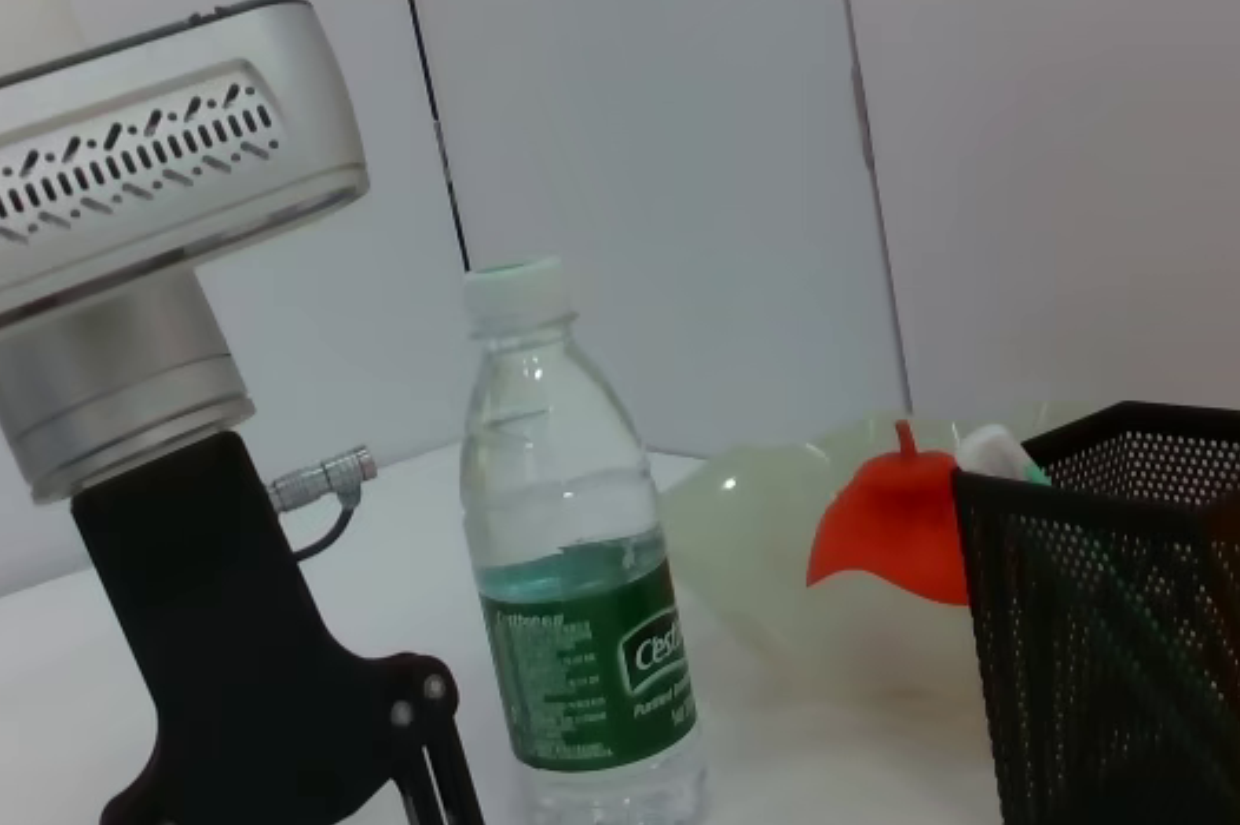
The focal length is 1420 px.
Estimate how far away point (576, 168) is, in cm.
88.7
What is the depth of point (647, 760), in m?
0.425
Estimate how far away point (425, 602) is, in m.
0.697
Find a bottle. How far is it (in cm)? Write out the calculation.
Position in the image: (557, 486)
Edge pixels: (475, 576), (664, 538)
Apparent size = sqrt((664 - 475)^2 + (576 - 538)^2) = 193 px
True size: about 5.8 cm
Depth = focal length * true size / apparent size = 1420 * 5.8 / 193 = 42.7 cm
